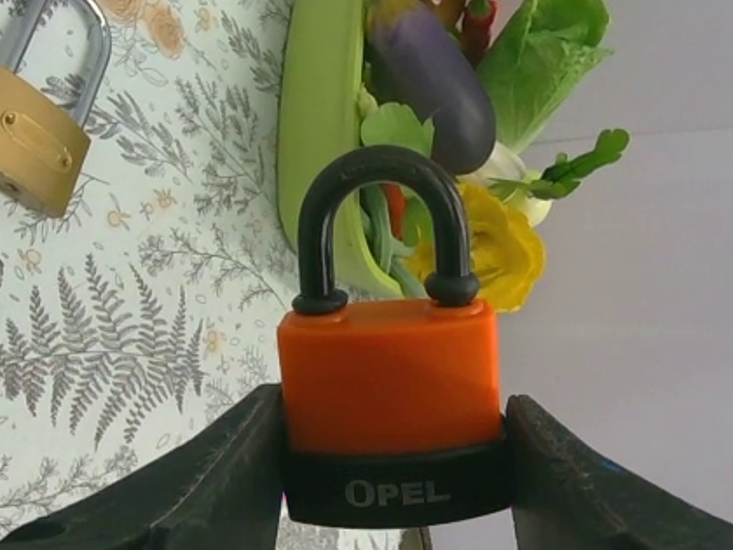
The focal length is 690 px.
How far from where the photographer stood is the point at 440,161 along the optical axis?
499 mm

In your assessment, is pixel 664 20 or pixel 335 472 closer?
pixel 335 472

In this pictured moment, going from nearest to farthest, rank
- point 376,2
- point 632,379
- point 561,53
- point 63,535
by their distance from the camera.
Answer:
point 63,535, point 376,2, point 561,53, point 632,379

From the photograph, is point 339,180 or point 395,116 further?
point 395,116

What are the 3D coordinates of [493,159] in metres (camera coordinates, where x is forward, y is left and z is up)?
(0.586, -0.108, 0.097)

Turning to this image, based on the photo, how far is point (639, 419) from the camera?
27.24 inches

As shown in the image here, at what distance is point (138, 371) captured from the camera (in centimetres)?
39.0

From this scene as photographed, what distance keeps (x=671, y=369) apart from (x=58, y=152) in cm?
61.1

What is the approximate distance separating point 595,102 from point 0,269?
2.082 ft

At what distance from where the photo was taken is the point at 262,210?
507mm

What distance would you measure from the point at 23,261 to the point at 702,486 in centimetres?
62.5

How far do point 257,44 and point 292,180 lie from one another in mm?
101

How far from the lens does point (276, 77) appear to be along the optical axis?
0.531 metres

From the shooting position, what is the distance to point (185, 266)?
1.411ft

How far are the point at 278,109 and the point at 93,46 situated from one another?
0.178 metres

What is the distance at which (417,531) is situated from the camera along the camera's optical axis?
0.466ft

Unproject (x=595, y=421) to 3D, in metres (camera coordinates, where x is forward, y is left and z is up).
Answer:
(0.709, -0.245, -0.156)

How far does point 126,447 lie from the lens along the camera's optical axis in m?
0.379

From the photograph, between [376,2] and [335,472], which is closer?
[335,472]

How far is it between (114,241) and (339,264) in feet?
0.568

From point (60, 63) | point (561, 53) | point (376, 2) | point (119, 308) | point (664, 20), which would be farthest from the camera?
point (664, 20)

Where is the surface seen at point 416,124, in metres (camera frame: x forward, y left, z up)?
(0.455, -0.033, 0.097)

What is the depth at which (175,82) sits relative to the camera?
430mm
